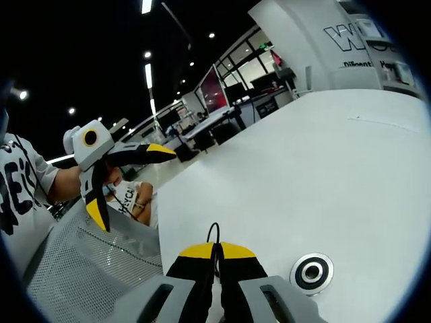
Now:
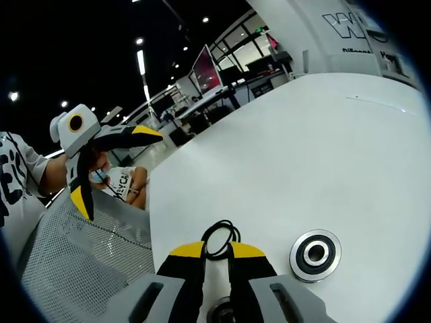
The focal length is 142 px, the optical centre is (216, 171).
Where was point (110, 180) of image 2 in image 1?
[115, 193]
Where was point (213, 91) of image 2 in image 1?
[219, 111]
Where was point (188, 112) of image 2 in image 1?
[196, 133]
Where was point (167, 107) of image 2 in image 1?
[173, 122]
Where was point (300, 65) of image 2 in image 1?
[303, 82]
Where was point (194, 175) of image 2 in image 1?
[202, 197]
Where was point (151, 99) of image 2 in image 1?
[157, 113]
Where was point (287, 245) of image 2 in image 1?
[288, 265]
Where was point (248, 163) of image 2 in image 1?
[255, 190]
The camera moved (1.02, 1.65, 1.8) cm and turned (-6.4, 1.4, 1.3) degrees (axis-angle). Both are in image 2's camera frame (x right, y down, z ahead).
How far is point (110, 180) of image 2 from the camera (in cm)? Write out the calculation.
In image 1: (115, 193)
Lens distortion: too large to triangulate
Estimated depth ≈ 70.2 cm
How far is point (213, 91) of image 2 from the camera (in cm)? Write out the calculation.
In image 1: (219, 111)
Lens distortion: too large to triangulate
Estimated depth ≈ 63.3 cm
